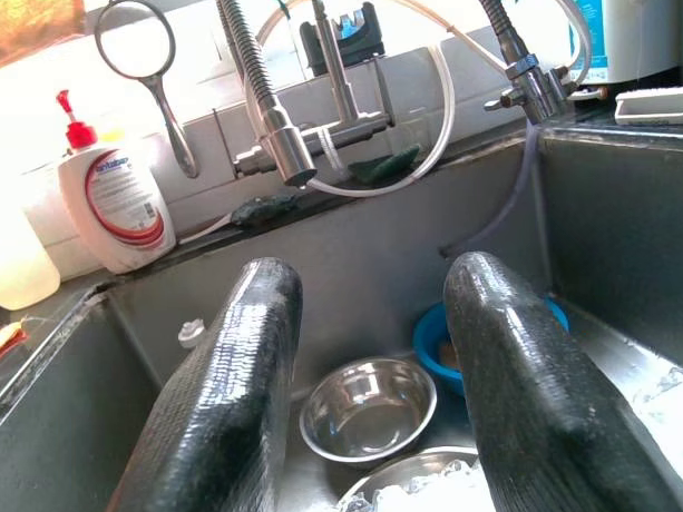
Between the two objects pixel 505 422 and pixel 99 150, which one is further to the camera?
pixel 99 150

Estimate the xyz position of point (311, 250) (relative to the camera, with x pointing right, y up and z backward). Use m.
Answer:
(-0.034, 0.006, -0.497)

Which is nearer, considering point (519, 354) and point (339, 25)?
point (519, 354)

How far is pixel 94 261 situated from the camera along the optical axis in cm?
52.2

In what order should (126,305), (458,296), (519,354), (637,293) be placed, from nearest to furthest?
(519,354)
(458,296)
(637,293)
(126,305)

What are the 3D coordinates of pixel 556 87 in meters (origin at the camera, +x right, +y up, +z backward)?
(0.169, 0.133, -0.343)

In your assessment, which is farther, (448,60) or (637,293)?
(448,60)

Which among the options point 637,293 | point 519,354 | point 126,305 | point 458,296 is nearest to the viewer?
point 519,354

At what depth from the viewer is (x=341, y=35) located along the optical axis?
48.8 cm

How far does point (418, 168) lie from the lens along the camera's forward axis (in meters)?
0.483

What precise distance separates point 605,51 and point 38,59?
585mm

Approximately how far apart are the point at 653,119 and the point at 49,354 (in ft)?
1.766

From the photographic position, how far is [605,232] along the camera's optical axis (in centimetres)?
43.4

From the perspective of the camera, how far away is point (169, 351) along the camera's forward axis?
499 mm

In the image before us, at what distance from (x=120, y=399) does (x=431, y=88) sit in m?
0.472

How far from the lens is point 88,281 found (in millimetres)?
493

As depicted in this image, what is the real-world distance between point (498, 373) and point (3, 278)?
0.550 metres

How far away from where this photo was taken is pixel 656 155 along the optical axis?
35.2 centimetres

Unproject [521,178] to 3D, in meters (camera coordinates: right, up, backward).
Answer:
(0.208, 0.089, -0.507)

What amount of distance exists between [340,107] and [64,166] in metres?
0.288

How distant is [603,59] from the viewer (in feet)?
1.446

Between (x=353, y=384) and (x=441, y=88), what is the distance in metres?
0.357

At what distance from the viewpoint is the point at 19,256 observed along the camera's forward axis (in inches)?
18.50
